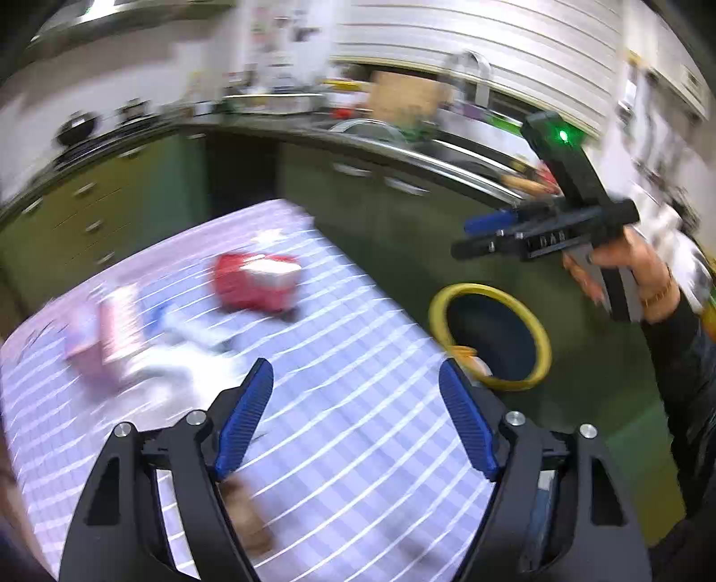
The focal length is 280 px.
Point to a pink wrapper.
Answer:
(105, 336)

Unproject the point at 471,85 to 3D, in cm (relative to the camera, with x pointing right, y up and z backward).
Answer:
(52.2, 93.4, -88.9)

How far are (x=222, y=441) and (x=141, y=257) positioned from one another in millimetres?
417

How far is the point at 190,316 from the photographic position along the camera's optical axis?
1.016ft

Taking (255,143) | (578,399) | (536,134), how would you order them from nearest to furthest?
1. (536,134)
2. (578,399)
3. (255,143)

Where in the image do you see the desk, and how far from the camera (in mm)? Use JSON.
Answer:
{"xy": [358, 448], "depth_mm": 230}

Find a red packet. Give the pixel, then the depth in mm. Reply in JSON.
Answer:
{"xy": [256, 281], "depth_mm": 290}

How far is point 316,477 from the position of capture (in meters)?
0.205

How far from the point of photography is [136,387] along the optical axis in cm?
22.4

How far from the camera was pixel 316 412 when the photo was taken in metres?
0.252

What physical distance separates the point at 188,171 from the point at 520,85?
1788 millimetres

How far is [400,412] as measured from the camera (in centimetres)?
26.3

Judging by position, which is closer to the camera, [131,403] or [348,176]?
[131,403]

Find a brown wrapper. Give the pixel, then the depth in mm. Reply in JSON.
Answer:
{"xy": [244, 515], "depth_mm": 164}

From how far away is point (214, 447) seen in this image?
6.7 cm

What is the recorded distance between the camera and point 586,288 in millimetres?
179

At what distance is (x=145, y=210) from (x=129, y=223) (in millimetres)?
123

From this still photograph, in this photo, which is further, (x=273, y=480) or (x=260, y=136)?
(x=260, y=136)

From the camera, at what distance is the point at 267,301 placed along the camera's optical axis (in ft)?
0.997

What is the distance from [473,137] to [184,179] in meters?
1.584

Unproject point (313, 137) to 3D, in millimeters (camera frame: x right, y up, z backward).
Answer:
(-130, 496, -768)

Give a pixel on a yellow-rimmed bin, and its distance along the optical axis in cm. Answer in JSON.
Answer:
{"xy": [490, 336], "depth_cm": 53.0}
